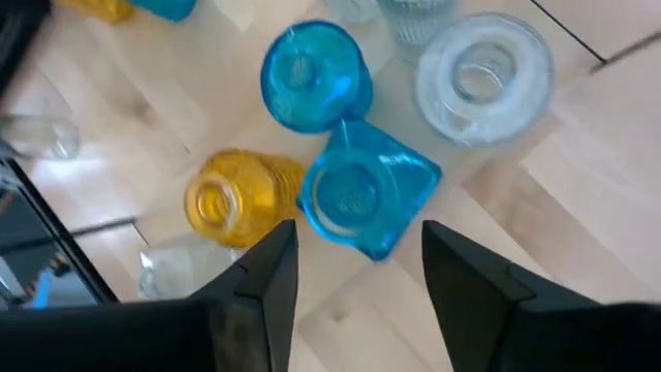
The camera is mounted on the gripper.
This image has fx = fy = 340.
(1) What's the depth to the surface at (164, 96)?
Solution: around 0.395 m
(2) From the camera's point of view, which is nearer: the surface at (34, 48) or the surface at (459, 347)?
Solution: the surface at (459, 347)
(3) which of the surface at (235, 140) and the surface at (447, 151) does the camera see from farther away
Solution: the surface at (235, 140)
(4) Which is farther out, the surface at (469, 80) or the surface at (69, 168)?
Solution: the surface at (69, 168)
